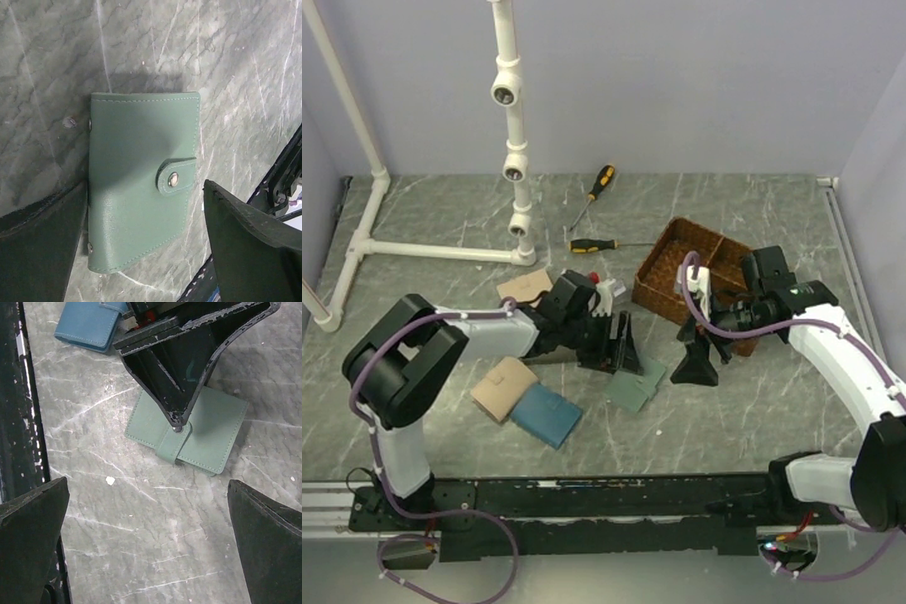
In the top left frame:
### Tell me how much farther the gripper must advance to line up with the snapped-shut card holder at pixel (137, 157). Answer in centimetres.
1.2 cm

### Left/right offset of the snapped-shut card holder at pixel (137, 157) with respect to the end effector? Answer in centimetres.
0.4 cm left

